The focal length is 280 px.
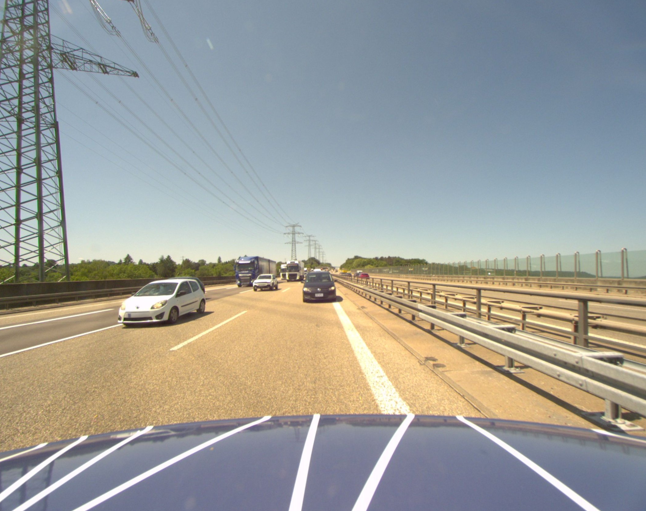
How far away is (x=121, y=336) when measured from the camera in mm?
7923

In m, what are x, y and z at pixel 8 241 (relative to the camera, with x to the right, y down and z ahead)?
(-41.29, -1.72, 35.78)

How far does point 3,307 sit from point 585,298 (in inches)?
1405

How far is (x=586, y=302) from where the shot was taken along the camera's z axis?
53.4 feet

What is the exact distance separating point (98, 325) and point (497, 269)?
42761mm

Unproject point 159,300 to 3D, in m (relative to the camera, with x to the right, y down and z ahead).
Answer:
(-5.43, 1.49, 9.02)

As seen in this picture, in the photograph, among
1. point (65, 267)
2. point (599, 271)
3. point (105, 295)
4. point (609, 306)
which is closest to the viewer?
point (609, 306)

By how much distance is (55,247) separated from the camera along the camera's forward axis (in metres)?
39.6

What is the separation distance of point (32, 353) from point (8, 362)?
965mm

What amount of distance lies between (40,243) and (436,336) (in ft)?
167

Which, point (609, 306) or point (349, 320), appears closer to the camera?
point (349, 320)

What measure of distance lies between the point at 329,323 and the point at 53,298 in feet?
56.2

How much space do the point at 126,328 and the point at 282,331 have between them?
5.13 metres

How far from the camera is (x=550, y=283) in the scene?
27.9 metres

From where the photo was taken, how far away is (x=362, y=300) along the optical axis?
14828 millimetres

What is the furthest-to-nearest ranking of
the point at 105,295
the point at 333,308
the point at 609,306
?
the point at 105,295 → the point at 609,306 → the point at 333,308

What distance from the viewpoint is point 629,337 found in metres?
4.59

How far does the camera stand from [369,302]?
1389 cm

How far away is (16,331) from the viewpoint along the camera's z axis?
9.11 meters

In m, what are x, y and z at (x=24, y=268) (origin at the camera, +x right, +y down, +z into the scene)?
(-39.65, 1.77, 35.97)

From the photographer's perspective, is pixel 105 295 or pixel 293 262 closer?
pixel 105 295

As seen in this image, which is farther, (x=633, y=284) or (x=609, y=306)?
(x=633, y=284)

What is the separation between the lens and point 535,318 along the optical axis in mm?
6052
